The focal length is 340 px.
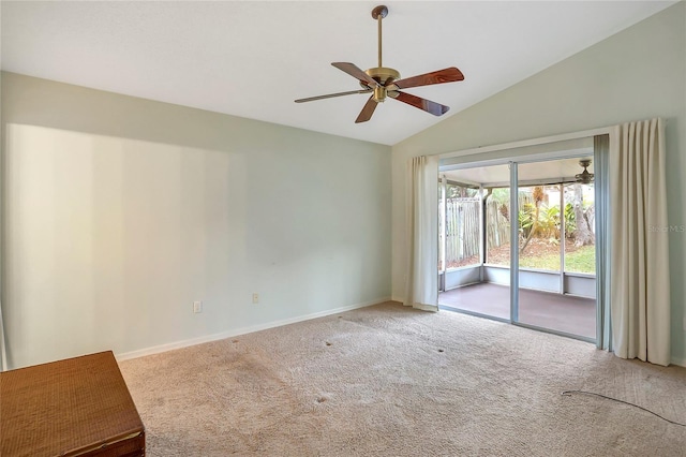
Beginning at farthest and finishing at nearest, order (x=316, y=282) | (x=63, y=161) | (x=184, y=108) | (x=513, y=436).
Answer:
(x=316, y=282) → (x=184, y=108) → (x=63, y=161) → (x=513, y=436)

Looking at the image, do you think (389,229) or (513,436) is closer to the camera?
(513,436)

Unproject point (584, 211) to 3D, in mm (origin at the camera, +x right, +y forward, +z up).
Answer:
(2818, 3906, 194)

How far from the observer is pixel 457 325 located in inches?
168

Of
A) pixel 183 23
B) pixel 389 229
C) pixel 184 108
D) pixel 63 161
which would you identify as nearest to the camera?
pixel 183 23

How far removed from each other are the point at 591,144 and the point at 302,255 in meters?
3.60

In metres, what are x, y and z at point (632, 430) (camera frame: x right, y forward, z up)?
(1.84, 2.13, -1.28)

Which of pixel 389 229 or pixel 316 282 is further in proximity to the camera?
pixel 389 229

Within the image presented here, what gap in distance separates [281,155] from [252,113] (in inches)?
24.4

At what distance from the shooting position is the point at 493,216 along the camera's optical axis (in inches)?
188

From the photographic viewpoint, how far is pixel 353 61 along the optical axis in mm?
3197

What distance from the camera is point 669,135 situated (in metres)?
3.12

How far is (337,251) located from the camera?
493cm

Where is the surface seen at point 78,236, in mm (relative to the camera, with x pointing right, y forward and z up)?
(-2412, 3059, -73)

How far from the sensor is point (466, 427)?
2.19 metres

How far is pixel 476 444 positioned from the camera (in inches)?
79.5

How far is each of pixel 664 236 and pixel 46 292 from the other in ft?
18.2

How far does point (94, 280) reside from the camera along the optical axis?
313 cm

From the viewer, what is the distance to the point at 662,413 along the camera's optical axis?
232 cm

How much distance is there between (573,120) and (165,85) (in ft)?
14.0

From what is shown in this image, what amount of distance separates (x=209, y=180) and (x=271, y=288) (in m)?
1.51

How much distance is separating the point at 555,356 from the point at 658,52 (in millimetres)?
3062

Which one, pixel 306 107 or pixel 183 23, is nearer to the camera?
pixel 183 23
